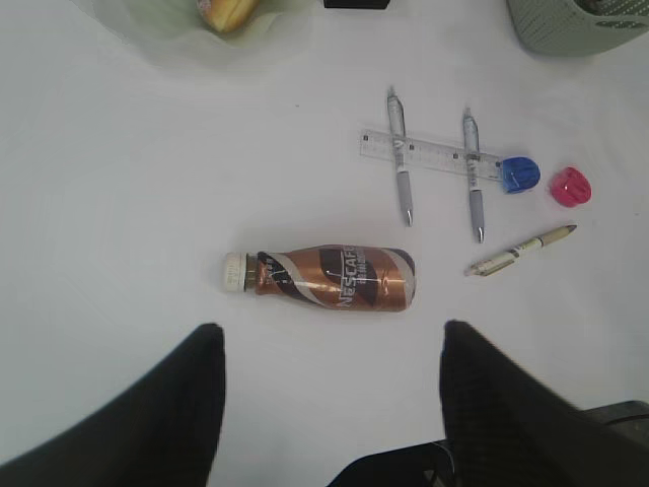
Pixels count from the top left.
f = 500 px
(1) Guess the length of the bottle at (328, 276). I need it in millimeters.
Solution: approx. 160 millimeters
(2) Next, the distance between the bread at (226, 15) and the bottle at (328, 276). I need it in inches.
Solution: approx. 10 inches
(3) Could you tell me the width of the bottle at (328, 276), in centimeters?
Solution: approx. 5 centimeters
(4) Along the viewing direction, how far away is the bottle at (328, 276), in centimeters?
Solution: approx. 41 centimeters
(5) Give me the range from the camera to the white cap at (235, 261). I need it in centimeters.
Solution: approx. 41 centimeters
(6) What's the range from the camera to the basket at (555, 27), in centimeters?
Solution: approx. 54 centimeters
